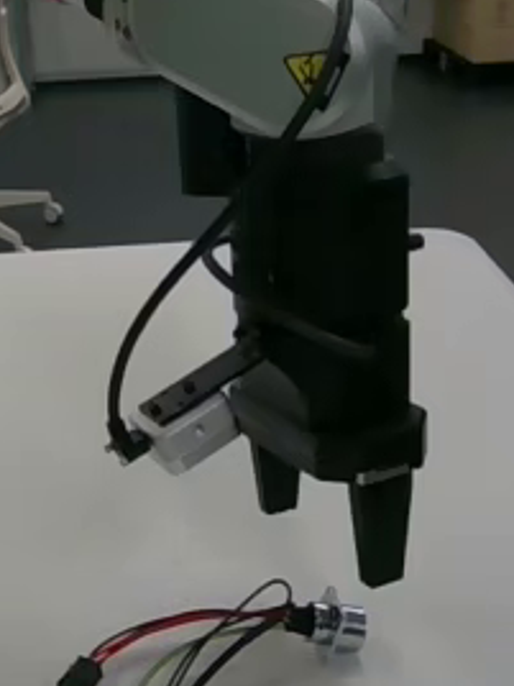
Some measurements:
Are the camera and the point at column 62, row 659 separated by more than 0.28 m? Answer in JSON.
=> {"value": true}
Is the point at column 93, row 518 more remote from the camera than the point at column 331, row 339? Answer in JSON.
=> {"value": true}
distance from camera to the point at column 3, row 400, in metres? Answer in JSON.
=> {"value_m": 0.825}
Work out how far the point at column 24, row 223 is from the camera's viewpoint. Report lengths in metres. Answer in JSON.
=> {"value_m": 3.471}
